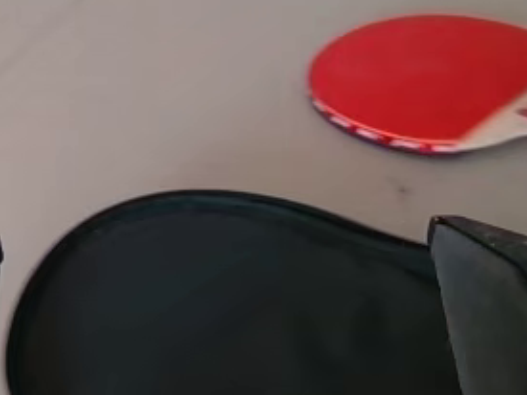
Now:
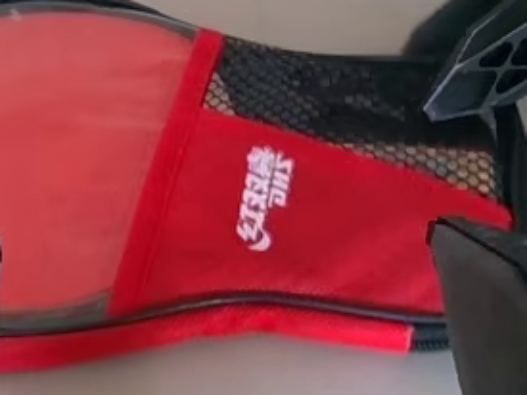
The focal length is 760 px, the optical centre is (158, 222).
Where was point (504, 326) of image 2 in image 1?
on the gripper
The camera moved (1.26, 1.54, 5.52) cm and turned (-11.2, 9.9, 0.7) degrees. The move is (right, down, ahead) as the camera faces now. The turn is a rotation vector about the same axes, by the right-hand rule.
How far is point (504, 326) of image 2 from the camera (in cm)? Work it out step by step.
Same point in image 1: it moves with the camera, so can't triangulate
Depth by eye ≈ 9.6 cm
